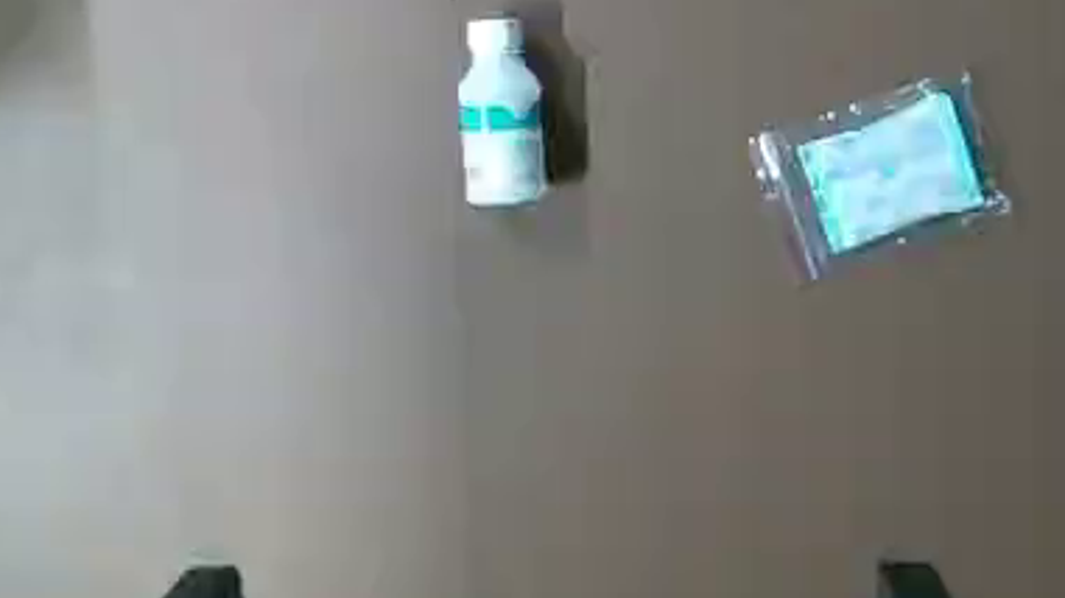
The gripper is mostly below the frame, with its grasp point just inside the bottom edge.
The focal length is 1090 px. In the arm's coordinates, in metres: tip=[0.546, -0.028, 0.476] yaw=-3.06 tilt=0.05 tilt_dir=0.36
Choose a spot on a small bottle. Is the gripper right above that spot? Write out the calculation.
Small bottle: at (498, 90)
Where the gripper would land: (657, 183)
Error right in the image ≈ -0.083 m
Error up in the image ≈ 0.055 m
Image right, in the arm's axes = (cos(yaw), sin(yaw)) = (cos(-3.06), sin(-3.06)) = (-0.997, -0.082)
Image up, in the arm's axes = (-sin(yaw), cos(yaw)) = (0.082, -0.997)
Move = error right · image right + error up · image up = -0.083 · (-0.997, -0.082) + 0.055 · (0.082, -0.997) = (0.087, -0.048) m
Target = tip + move = (0.546, -0.028) + (0.087, -0.048) = (0.633, -0.076) m
Length of the move = √(0.087² + (-0.048)²) = 0.099 m
Lined up (within 0.02 m)? 0.099 ≥ 0.02, so no
